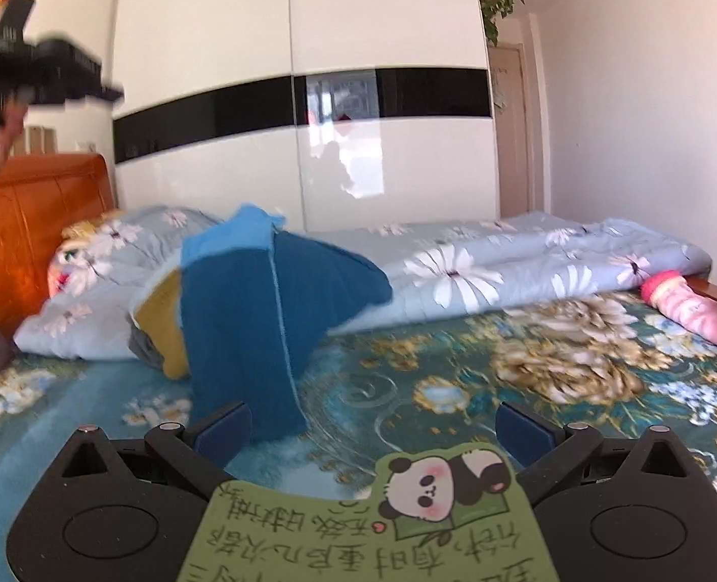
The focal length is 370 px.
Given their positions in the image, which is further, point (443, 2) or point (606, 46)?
point (606, 46)

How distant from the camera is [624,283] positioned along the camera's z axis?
2.304 ft

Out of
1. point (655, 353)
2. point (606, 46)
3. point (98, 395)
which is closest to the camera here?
point (655, 353)

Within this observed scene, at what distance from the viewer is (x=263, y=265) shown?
53.5cm

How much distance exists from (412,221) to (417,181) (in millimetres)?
213

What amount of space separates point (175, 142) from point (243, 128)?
38.8 centimetres

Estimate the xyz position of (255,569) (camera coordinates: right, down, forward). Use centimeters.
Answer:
(-1.5, 3.8, 4.0)

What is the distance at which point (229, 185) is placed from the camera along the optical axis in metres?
1.824

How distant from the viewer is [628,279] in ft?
2.296

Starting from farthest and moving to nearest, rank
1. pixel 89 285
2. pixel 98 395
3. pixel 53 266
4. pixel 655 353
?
pixel 53 266 > pixel 89 285 > pixel 98 395 > pixel 655 353

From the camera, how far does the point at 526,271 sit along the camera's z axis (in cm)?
72.0

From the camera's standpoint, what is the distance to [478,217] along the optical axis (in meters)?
1.954

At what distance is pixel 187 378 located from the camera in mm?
583

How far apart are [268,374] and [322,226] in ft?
4.991

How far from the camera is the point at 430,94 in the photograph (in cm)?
174.5

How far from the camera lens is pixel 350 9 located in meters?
1.576

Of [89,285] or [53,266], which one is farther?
[53,266]

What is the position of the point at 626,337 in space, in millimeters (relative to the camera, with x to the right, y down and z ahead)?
(459, 74, 527)

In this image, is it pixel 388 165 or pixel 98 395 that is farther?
pixel 388 165

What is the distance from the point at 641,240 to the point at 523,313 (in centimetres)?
51.0

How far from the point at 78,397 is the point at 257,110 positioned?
5.347 ft

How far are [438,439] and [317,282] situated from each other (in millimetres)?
306

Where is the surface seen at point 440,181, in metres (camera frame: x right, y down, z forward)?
(0.423, -0.578, 1.888)
